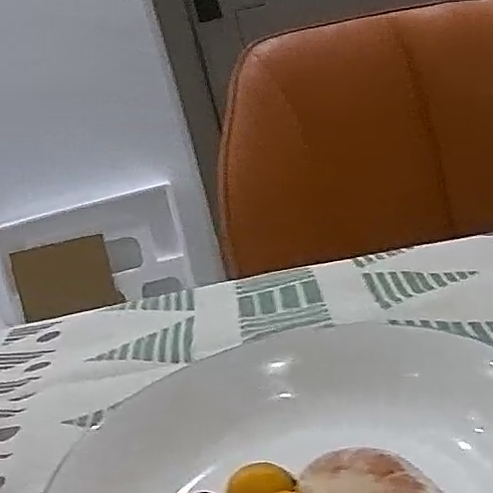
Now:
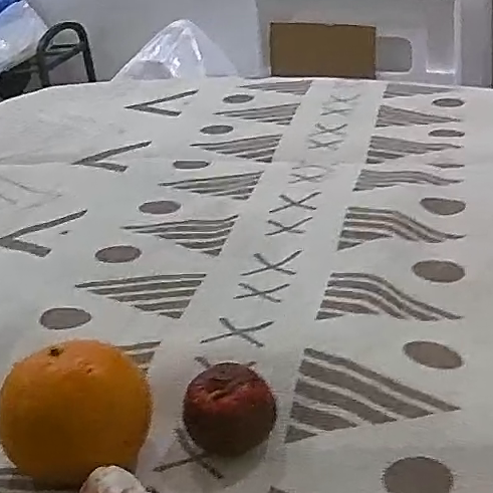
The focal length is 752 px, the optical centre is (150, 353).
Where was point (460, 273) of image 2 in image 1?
[2, 482]
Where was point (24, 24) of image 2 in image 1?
out of view
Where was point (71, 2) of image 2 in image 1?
out of view
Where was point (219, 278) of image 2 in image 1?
out of view
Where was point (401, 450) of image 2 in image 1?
out of view
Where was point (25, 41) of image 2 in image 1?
out of view
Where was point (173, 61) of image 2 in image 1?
out of view
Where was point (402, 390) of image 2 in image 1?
out of view
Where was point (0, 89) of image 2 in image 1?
out of view
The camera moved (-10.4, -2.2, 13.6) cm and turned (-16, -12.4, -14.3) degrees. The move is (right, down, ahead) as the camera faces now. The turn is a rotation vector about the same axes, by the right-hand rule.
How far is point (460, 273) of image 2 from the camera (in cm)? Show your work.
Same point in image 1: (2, 482)
Lens distortion: too large to triangulate
Estimated depth ≈ 25.0 cm
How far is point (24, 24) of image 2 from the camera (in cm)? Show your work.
Same point in image 1: out of view, so can't triangulate
Estimated depth ≈ 175.7 cm
